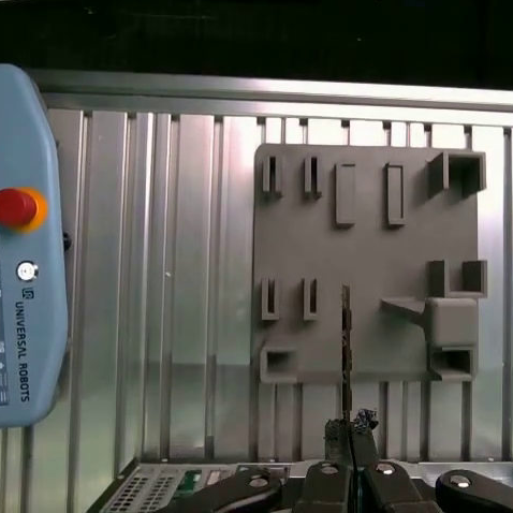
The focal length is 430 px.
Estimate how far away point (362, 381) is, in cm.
38.7
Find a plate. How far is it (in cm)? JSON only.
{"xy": [365, 245], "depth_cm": 38.9}
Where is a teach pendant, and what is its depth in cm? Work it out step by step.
Pixel: (11, 245)
Edges: (23, 71), (23, 425)
Size in pixels = 425 - 71 = 354 px
True size ≈ 28.7 cm
Depth = focal length · true size / size in pixels = 430 · 28.7 / 354 = 34.9 cm
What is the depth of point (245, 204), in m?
0.389
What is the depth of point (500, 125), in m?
0.409
